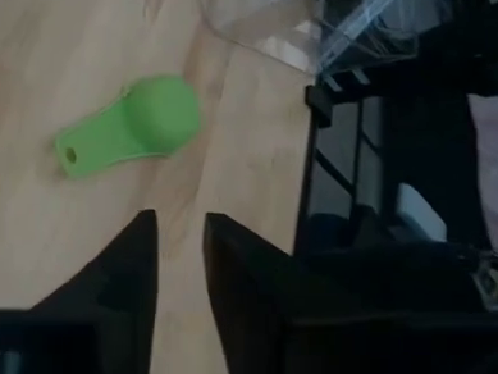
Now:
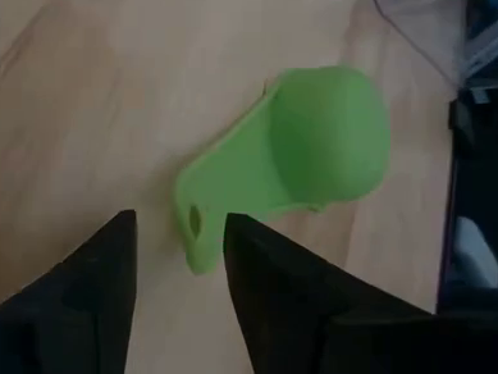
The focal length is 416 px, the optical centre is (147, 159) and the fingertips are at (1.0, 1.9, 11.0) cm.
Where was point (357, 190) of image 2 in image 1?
[175, 144]
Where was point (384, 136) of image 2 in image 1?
[192, 114]
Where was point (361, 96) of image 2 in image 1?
[175, 93]
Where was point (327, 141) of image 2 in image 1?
[151, 118]
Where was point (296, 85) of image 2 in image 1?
[138, 89]
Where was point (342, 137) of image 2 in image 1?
[159, 116]
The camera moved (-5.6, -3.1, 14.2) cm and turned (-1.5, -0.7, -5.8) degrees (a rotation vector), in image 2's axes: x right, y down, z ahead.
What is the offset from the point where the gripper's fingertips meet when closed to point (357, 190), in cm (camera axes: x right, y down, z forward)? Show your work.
In image 1: (175, 144)
Lens distortion: small
With the camera's turn undone = (175, 144) rotated by (1.5, 0.7, 5.8) degrees = (182, 136)
Disparity in x = 182 - 357 = -175 px
Pixels from centre = 182 - 147 = 35 px
Depth = (focal length * move right - pixels from centre * move ahead) / disparity = (416 * (-5.6) - 35 * 14.2) / (-175) = (-2329.6 - 497) / (-175) = -2826.6 / (-175) = 16.2 cm
Right of the camera = (x - centre x) * depth / focal length = (357 - 147) * 16.2 / 416 = 8.2 cm
Down from the camera = (y - centre y) * depth / focal length = (190 - 159) * 16.2 / 416 = 1.2 cm
Offset = (right, down, depth) - fingertips = (8.2, 1.2, 16.2) - (1.0, 1.9, 11.0) = (7.2, -0.7, 5.2) cm
Would the fingertips close on that exact spot? no
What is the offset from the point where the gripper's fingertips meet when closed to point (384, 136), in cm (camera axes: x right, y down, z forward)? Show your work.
In image 1: (192, 114)
Lens distortion: small
With the camera's turn undone = (192, 114) rotated by (1.5, 0.7, 5.8) degrees = (202, 108)
Disparity in x = 202 - 384 = -182 px
Pixels from centre = 202 - 147 = 55 px
Depth = (focal length * move right - pixels from centre * move ahead) / disparity = (416 * (-5.6) - 55 * 14.2) / (-182) = (-2329.6 - 781) / (-182) = -3110.6 / (-182) = 17.1 cm
Right of the camera = (x - centre x) * depth / focal length = (384 - 147) * 17.1 / 416 = 9.7 cm
Down from the camera = (y - centre y) * depth / focal length = (136 - 159) * 17.1 / 416 = -0.9 cm
Offset = (right, down, depth) - fingertips = (9.7, -0.9, 17.1) - (1.0, 1.9, 11.0) = (8.7, -2.8, 6.1) cm
Would the fingertips close on that exact spot? no
